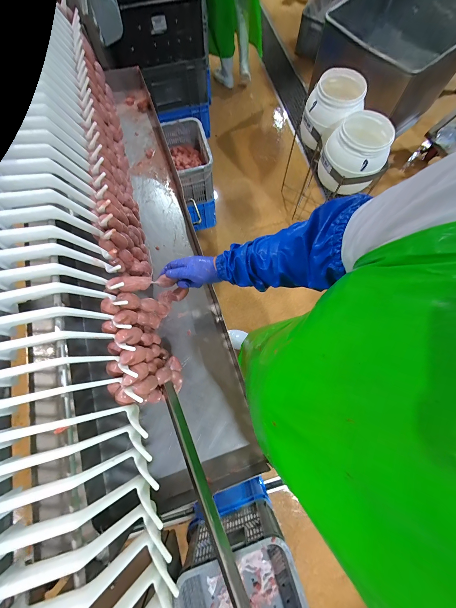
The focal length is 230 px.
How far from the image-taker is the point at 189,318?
0.726 m

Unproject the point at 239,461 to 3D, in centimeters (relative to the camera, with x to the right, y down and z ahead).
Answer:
(3.2, 42.5, 62.3)

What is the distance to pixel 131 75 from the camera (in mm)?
1018

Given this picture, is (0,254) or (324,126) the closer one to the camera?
(0,254)

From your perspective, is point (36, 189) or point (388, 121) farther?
point (388, 121)

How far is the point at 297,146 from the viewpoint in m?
1.890

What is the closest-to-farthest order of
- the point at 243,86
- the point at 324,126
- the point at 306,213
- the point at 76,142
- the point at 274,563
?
the point at 76,142
the point at 274,563
the point at 324,126
the point at 306,213
the point at 243,86

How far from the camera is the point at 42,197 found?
423 millimetres

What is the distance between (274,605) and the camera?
2.760 feet

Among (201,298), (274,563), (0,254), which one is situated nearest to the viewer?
(0,254)

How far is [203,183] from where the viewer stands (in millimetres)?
1247

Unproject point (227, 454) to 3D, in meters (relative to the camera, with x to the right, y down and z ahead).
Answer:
(-0.002, 0.405, 0.621)

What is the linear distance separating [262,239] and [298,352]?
261 millimetres

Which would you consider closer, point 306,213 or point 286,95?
point 306,213

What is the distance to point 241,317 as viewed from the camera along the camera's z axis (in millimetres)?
1409

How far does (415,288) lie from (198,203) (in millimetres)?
1377

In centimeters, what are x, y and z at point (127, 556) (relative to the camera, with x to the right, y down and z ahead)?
(-13.3, 33.6, 30.7)

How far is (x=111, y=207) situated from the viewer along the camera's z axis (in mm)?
529

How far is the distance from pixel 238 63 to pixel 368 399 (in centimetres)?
272.5

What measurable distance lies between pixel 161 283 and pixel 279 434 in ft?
1.221

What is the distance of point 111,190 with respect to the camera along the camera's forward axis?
1.841 feet

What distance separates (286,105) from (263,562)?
3116 mm

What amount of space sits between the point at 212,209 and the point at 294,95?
1.632 m
